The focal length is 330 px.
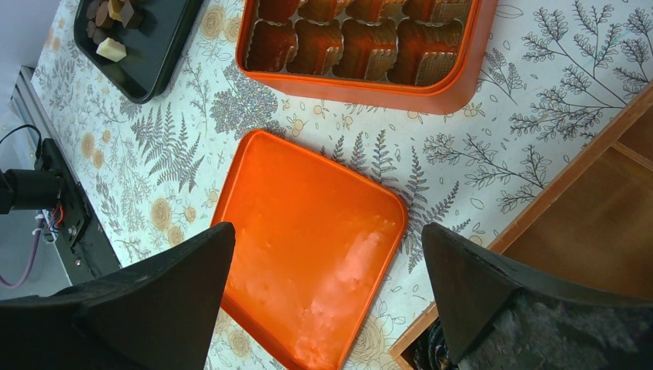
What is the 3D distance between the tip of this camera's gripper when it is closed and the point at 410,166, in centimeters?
13.3

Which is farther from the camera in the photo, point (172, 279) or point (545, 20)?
point (545, 20)

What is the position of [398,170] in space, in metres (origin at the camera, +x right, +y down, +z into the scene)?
(0.055, -0.014, 0.265)

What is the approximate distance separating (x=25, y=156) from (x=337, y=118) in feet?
2.23

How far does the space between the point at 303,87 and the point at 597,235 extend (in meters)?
0.22

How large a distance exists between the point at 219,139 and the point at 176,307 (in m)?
0.30

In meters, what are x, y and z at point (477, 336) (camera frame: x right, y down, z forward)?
(0.043, 0.043, 0.095)

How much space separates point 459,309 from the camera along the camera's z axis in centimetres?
10.8

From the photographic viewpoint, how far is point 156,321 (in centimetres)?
8.4

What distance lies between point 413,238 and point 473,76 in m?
0.12

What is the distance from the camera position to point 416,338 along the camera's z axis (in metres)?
0.21

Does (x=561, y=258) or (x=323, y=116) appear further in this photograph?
(x=323, y=116)

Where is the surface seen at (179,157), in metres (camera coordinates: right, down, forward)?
(-0.182, -0.038, 0.401)

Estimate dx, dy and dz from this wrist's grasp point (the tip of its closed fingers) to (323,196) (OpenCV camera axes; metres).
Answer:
(-0.004, -0.012, 0.145)

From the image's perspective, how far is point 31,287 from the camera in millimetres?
595

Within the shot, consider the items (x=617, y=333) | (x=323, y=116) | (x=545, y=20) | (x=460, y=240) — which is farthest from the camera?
(x=323, y=116)

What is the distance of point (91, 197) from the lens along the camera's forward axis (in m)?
0.50

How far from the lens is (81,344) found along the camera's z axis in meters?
0.06

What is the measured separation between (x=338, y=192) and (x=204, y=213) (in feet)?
0.58

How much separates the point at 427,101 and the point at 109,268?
1.597 feet

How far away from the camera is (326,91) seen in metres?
0.26

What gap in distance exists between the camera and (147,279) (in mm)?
83

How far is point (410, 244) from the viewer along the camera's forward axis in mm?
259

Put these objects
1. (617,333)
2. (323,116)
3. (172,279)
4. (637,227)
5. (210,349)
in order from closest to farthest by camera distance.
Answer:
(617,333)
(172,279)
(637,227)
(323,116)
(210,349)

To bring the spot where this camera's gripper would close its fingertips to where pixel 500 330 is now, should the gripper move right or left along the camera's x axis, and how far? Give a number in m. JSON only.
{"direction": "right", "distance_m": 0.043}

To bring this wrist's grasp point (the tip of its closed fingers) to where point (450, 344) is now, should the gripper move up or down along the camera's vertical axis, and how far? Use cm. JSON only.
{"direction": "down", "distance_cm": 3.7}
